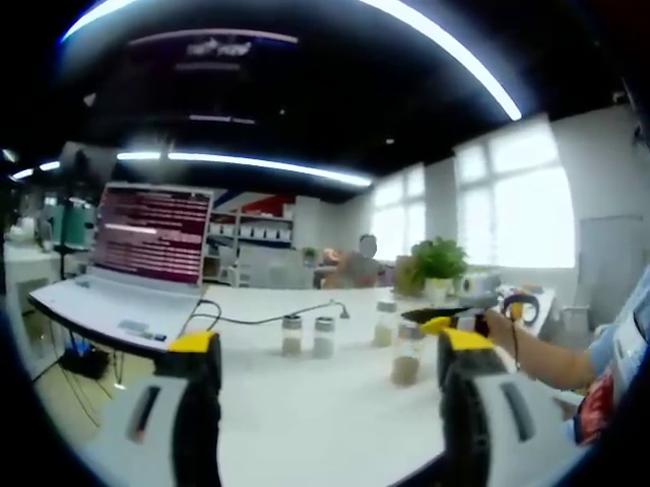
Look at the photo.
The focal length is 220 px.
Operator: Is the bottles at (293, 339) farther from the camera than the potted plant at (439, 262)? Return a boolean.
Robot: false
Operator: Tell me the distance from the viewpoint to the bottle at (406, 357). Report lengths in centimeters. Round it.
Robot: 33cm
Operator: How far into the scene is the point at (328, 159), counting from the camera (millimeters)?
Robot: 3874mm
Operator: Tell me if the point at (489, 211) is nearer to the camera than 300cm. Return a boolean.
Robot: true
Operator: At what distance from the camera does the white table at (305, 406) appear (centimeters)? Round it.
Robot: 25cm
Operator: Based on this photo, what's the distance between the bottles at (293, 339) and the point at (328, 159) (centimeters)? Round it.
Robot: 387cm
